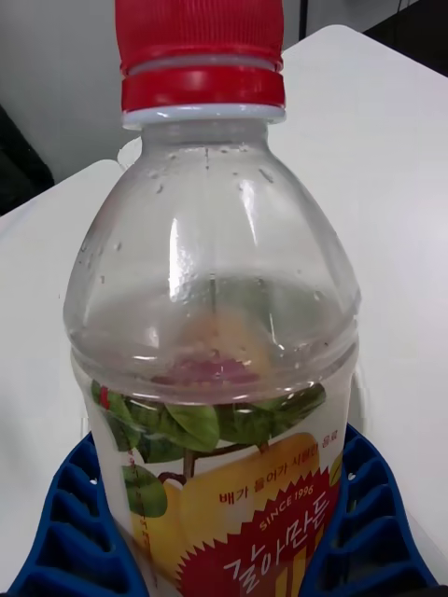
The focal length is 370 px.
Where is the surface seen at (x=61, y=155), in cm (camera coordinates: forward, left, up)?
(152.8, 66.8, 61.4)

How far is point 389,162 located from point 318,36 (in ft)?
1.345

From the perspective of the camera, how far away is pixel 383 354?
0.482m

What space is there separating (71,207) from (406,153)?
0.607 metres

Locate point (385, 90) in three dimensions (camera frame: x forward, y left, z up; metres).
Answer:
(0.696, -0.319, 0.407)

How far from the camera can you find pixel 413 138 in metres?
0.630

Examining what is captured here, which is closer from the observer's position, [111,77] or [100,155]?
[111,77]

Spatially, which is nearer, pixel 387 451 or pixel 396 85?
pixel 387 451

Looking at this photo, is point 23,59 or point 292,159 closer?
point 292,159

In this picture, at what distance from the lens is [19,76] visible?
1.251 metres

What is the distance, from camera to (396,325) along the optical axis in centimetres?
49.2

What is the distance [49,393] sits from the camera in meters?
0.529

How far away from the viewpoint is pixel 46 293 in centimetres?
61.0

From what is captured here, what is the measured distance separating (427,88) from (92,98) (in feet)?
4.053

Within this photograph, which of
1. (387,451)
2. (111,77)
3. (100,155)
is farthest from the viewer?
(100,155)

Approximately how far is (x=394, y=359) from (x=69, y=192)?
0.639 metres

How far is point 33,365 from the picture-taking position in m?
0.553

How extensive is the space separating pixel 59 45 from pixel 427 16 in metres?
1.764

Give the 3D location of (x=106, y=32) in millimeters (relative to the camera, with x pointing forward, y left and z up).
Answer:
(1300, 407, 967)

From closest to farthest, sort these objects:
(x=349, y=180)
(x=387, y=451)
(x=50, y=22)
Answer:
(x=387, y=451)
(x=349, y=180)
(x=50, y=22)

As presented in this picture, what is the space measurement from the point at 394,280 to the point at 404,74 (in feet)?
1.541

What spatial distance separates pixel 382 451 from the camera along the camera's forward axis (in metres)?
0.434

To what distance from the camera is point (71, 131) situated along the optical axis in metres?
1.482
